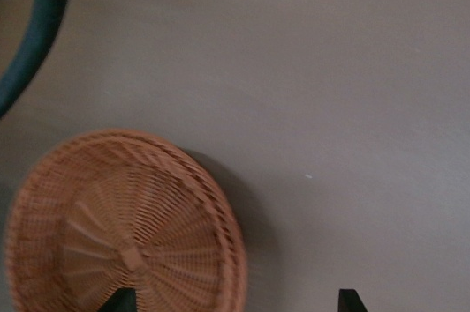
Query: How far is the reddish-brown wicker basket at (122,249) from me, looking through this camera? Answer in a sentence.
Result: Its depth is about 405 mm.
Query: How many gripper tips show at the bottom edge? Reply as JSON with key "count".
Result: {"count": 2}
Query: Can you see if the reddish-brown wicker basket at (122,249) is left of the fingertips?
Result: Yes
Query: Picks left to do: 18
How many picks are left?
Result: 18 picks
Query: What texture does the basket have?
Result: A woven wicker texture
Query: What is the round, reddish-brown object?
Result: It is a basket.
